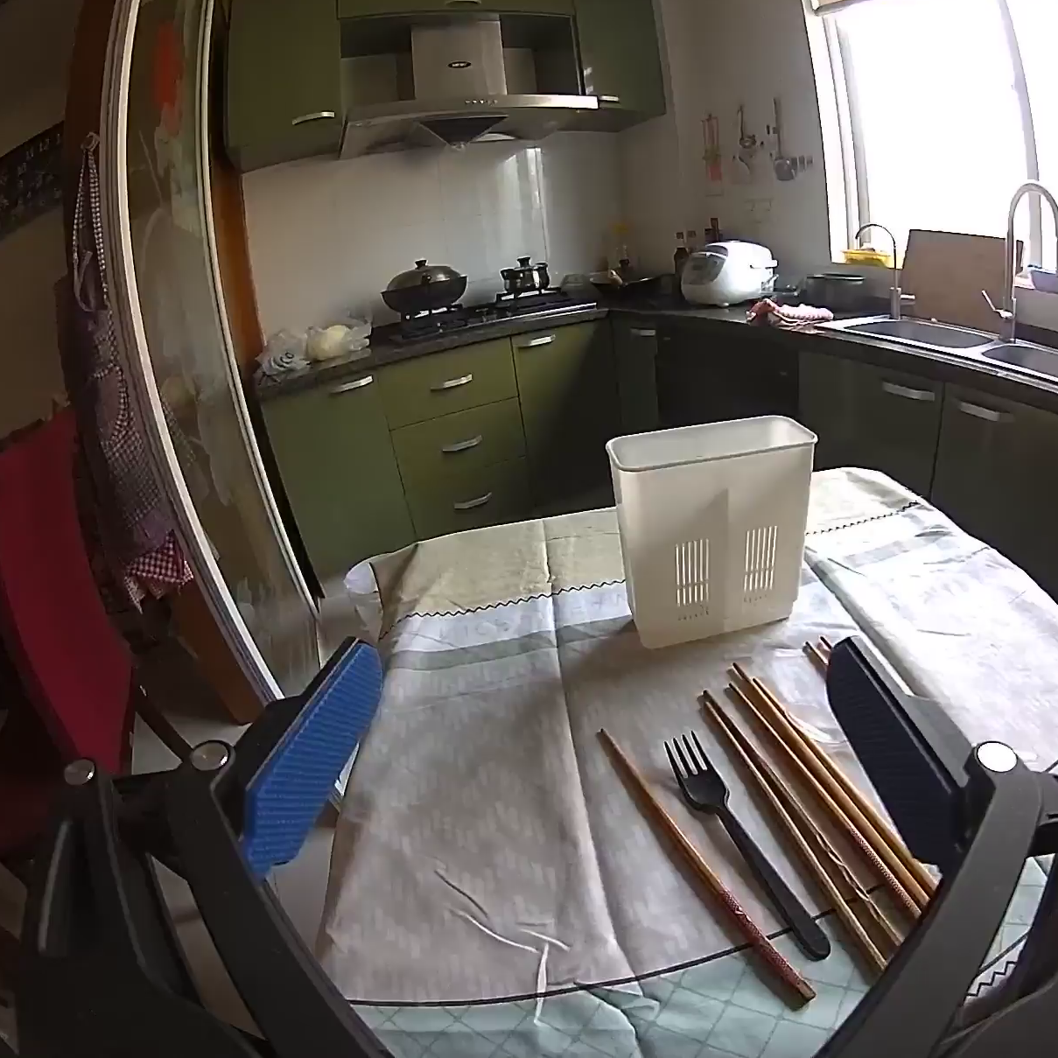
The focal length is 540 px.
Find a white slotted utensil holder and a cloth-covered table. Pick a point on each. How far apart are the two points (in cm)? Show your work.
White slotted utensil holder: pixel (710, 531), depth ~ 36.8 cm
Cloth-covered table: pixel (466, 761), depth ~ 32.3 cm
Difference across the image ~ 22.6 cm
Depth difference = 36.8 - 32.3 = 4.5 cm
Total distance = sqrt(difference across the image**2 + depth difference**2) = sqrt(22.6**2 + 4.5**2) = 23.0 cm
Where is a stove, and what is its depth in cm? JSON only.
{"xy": [478, 314], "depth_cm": 192.1}
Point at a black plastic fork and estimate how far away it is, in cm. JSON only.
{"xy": [734, 831], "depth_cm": 25.6}
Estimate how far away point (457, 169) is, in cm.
192.8
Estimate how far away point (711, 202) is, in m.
1.967
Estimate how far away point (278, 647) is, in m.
0.967
